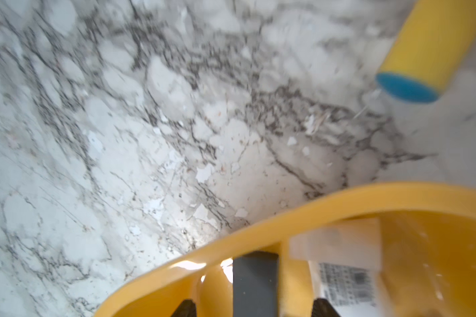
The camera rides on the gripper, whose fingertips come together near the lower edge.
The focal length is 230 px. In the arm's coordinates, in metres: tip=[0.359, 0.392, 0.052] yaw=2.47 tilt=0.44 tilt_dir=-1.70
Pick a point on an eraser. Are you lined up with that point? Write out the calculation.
Eraser: pixel (254, 293)
Going straight down, the gripper lands at: (260, 283)
Error right in the image: about -0.004 m
Error up in the image: about -0.006 m
Image right, in the arm's axes = (cos(yaw), sin(yaw)) = (cos(2.47), sin(2.47)) = (-0.783, 0.622)
Image up, in the arm's axes = (-sin(yaw), cos(yaw)) = (-0.622, -0.783)
Move = error right * image right + error up * image up = -0.004 * (-0.783, 0.622) + (-0.006) * (-0.622, -0.783) = (0.007, 0.002) m
Goal = tip + move = (0.359, 0.392) + (0.007, 0.002) = (0.366, 0.394) m
Length of the move = sqrt(0.007^2 + 0.002^2) = 0.007 m
Lined up (within 0.02 m)? 0.007 < 0.02, so yes
